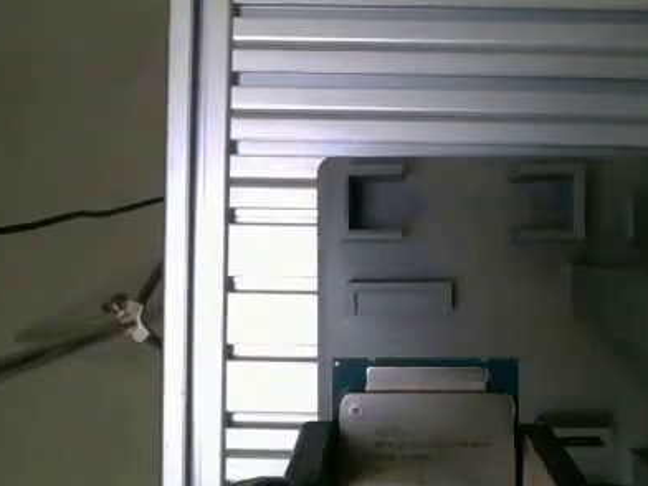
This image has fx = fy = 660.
Input: How far is the point at 28,42 from me, looking through this camera?
Output: Approximately 127.7 centimeters
Input: What's the depth of the point at 385,260 in this frame?
Output: Approximately 37.1 centimeters
Input: How far is the point at 329,247 from where the picture was taken?
Output: Approximately 37.3 centimeters
Input: Next: depth of the point at 177,14 minus depth of the point at 395,381.
Output: Approximately 22.7 centimeters
Input: So which is further, the point at 581,53 or the point at 156,485?
Output: The point at 156,485
Input: distance the point at 581,53 and the point at 395,381
Output: Approximately 28.6 centimeters
Input: Find the real distance, not the image one, between the point at 329,247 and the point at 28,42.
Output: Approximately 113.0 centimeters
